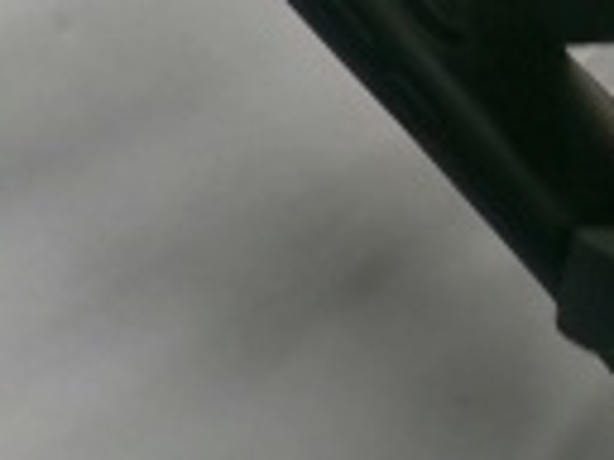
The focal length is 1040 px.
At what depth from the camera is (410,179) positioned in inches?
11.72

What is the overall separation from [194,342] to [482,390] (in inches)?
3.47

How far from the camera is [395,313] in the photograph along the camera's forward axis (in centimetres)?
27.7

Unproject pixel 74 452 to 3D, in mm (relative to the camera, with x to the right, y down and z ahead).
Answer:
(-47, 45, 212)

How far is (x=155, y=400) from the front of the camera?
22.7 centimetres

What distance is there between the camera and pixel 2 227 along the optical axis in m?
0.218

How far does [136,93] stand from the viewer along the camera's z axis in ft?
0.823

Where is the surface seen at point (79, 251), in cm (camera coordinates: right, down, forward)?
(-5.0, 0.5, 22.7)

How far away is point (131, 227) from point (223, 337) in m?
0.033

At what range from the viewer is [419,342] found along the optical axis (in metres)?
0.279

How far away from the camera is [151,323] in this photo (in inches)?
9.15

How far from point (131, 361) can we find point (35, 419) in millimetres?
26

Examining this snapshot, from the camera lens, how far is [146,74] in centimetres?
25.4

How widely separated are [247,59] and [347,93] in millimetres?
34

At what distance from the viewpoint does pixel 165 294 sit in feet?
0.777

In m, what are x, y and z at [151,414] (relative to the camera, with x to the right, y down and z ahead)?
(-0.034, 0.039, 0.225)

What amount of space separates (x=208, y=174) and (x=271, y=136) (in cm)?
2.5
